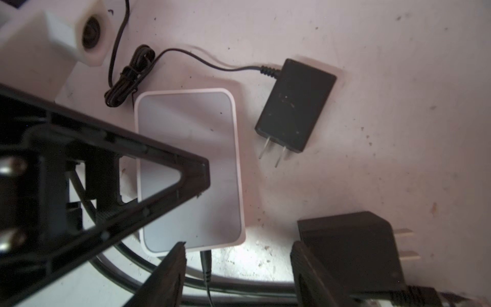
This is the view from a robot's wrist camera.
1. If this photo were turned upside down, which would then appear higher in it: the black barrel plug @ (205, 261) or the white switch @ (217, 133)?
the black barrel plug
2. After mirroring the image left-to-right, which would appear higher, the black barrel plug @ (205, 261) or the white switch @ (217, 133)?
the white switch
